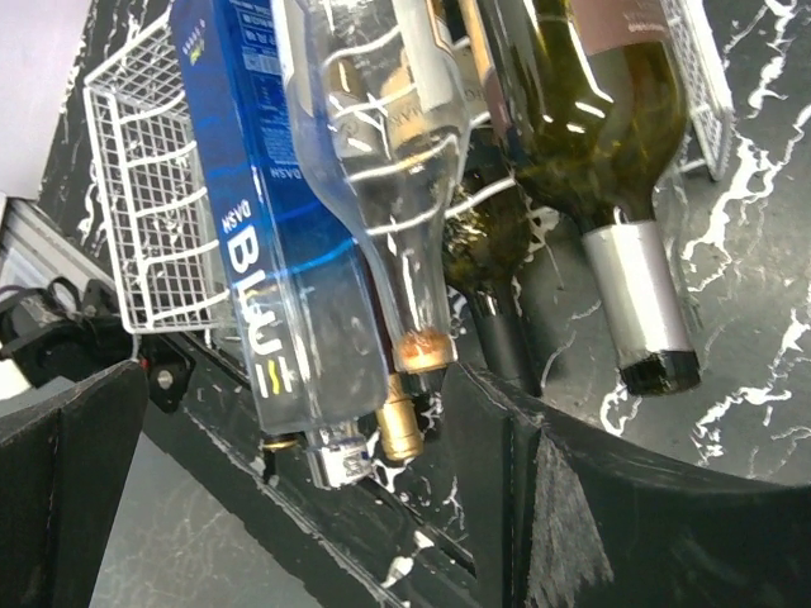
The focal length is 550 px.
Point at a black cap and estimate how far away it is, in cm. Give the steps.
Pixel: (664, 374)
Opposite edges: (657, 352), (664, 395)
Size in the image = √((664 - 657)² + (395 - 352)²) = 44 px
True size ≈ 1.8 cm
Depth = focal length × true size / size in the image = 550 × 1.8 / 44 = 22.5 cm
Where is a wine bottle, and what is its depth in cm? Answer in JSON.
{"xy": [589, 117], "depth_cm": 21.2}
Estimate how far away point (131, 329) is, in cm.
39.7
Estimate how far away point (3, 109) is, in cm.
69.8
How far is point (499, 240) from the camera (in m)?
0.338
